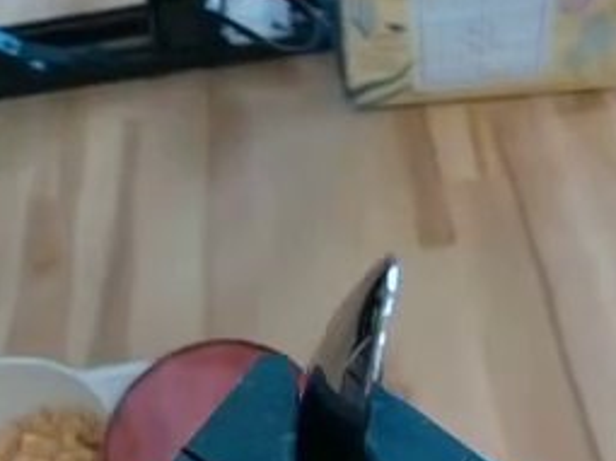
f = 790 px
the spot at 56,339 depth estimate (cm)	51.7
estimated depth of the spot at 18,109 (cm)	65.5
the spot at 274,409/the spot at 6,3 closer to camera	spot at 274,409
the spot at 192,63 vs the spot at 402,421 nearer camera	spot at 402,421
